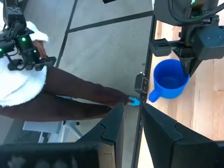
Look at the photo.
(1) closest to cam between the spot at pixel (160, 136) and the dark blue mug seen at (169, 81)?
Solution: The spot at pixel (160, 136).
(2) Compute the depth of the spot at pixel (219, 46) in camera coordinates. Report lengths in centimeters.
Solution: 23 centimeters.
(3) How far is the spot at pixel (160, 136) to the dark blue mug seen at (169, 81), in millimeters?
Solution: 367 millimeters.
